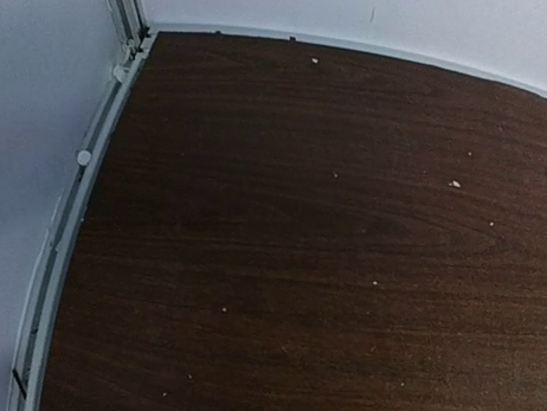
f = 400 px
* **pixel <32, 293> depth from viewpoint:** 331 mm
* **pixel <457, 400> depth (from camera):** 285 mm
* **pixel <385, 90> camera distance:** 434 mm
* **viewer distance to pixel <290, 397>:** 288 mm
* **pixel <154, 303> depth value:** 320 mm
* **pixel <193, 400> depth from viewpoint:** 285 mm
